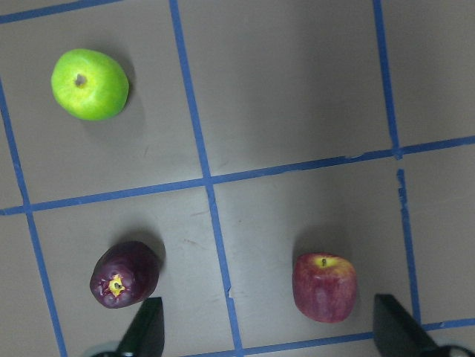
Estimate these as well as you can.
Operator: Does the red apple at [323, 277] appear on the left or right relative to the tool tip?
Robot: Right.
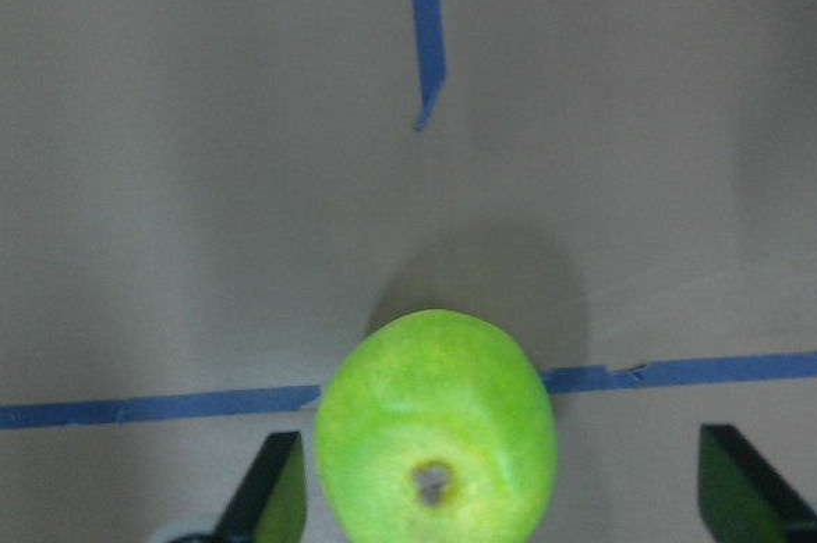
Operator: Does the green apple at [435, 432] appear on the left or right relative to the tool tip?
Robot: Left.
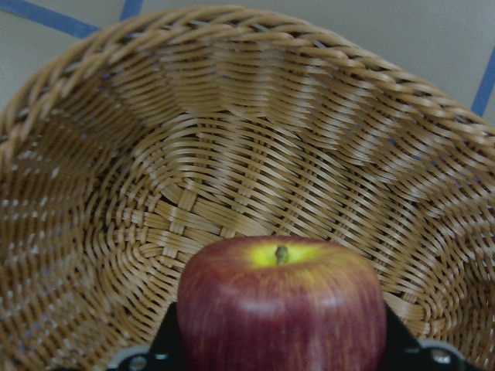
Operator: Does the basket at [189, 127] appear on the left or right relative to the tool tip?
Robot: Left.
